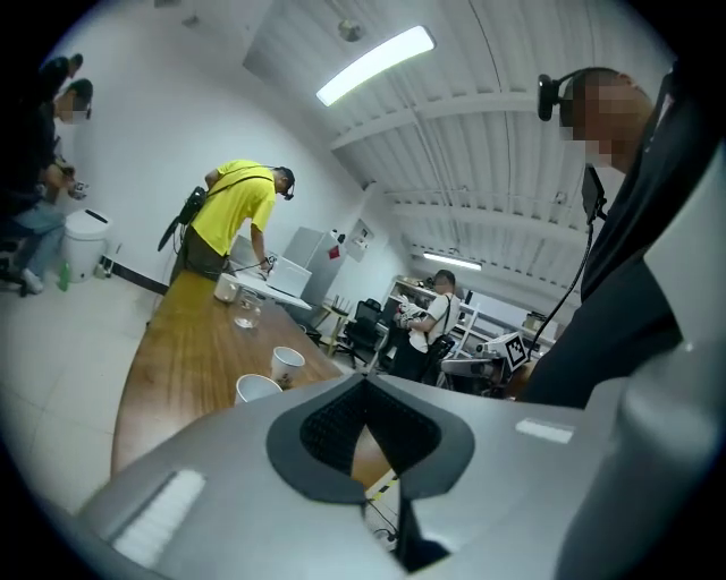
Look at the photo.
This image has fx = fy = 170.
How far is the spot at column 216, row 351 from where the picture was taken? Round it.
13 in
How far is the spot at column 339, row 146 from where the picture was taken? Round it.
76 in
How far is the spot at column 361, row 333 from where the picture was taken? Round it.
114 in
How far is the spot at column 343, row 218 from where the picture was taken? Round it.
102 in
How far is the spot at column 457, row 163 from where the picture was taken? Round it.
62 in
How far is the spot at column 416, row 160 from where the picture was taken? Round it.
73 in
